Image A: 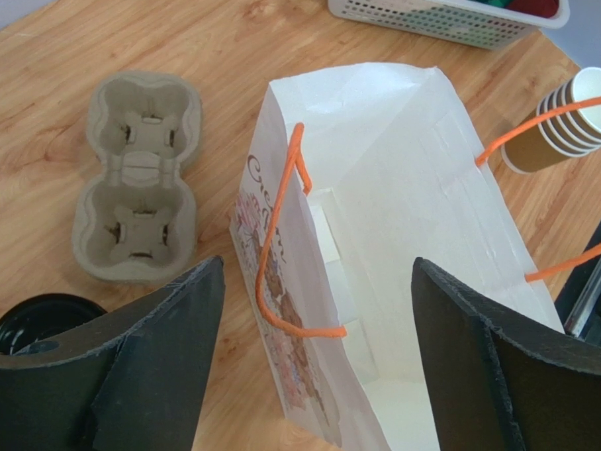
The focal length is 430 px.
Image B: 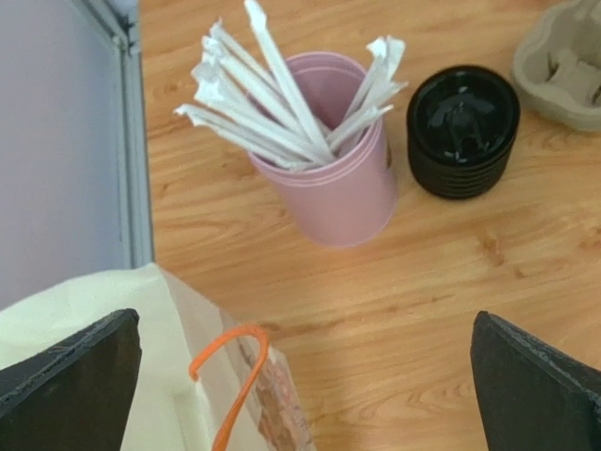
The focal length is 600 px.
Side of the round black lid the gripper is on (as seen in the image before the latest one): right
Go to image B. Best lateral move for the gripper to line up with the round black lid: right.
